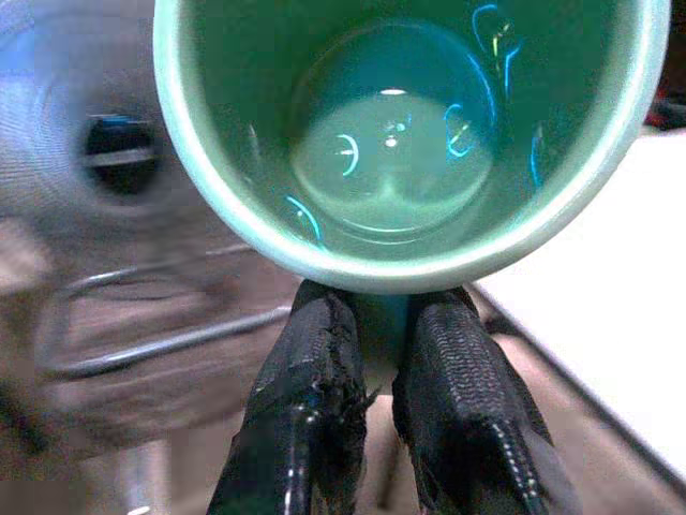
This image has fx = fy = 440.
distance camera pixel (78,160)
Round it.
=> Around 0.49 m.
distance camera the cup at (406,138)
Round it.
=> Around 0.12 m.
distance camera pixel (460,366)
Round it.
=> Around 0.06 m.
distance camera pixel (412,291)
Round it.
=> Around 0.07 m.
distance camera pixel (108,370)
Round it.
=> Around 0.60 m.
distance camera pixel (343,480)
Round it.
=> Around 0.06 m.
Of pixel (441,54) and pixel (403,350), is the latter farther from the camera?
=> No.
